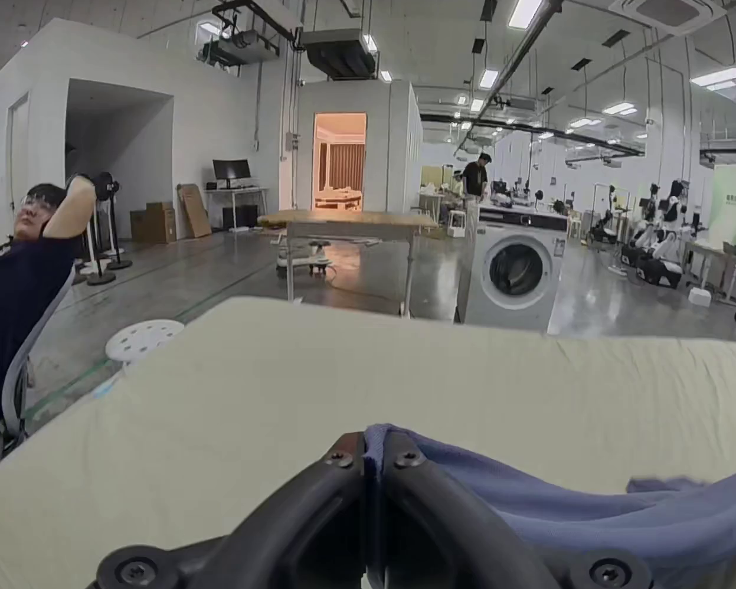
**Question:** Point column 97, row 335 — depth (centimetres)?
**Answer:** 176.6 centimetres.

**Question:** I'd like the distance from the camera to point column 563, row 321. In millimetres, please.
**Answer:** 2367 millimetres.

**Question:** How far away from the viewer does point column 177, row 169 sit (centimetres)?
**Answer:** 444.3 centimetres.

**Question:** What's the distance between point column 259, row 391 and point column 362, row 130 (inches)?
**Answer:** 274.3 inches.

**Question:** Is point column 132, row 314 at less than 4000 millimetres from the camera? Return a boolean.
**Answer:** True

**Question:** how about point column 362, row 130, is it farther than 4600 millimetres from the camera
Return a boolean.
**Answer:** True

